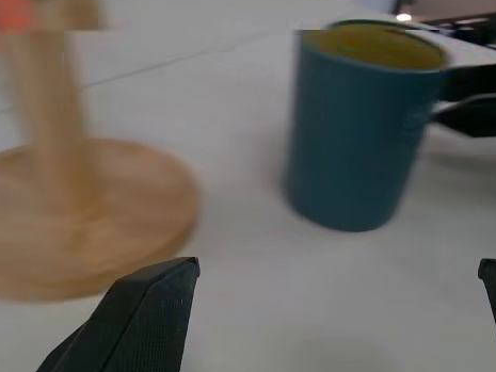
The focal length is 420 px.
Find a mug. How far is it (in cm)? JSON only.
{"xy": [350, 133], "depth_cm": 20.2}
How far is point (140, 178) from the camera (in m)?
0.239
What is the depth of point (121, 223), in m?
0.209
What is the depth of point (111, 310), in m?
0.069
